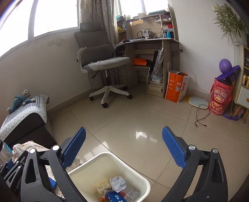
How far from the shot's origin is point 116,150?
0.58 m

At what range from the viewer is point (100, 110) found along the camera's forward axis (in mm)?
1032

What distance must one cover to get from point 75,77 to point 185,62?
1.47m

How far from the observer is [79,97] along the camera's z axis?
1.30 meters

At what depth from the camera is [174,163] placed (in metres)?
0.43

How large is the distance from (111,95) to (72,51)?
0.83m

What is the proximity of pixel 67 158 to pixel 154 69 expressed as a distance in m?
1.10

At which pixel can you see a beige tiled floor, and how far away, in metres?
(147, 118), 0.839 metres

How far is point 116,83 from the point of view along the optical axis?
151.3 cm

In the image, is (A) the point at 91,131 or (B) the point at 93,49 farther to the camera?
(B) the point at 93,49

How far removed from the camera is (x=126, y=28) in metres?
1.26

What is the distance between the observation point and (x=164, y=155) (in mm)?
501

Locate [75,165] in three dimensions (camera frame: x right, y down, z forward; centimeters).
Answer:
(-25.6, 32.8, 36.8)

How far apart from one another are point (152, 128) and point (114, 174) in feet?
1.56

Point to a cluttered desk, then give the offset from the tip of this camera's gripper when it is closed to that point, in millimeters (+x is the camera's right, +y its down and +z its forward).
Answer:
(149, 40), offset (277, -726, 773)

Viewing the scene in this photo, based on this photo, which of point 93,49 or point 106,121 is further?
point 93,49

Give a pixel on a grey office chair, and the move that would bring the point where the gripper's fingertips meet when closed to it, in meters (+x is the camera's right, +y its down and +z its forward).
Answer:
(101, 62), offset (-0.219, -0.407, 0.700)

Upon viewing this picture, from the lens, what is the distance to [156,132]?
2.225 ft

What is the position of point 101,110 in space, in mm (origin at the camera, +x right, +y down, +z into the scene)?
(-253, 97, 1024)

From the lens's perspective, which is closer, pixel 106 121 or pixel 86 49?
pixel 106 121
